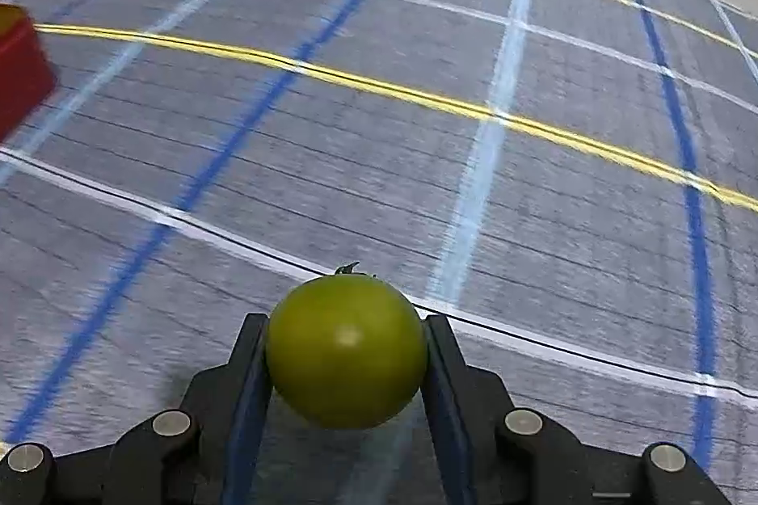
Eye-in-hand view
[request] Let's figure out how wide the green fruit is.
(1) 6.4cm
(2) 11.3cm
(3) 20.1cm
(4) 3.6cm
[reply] 4
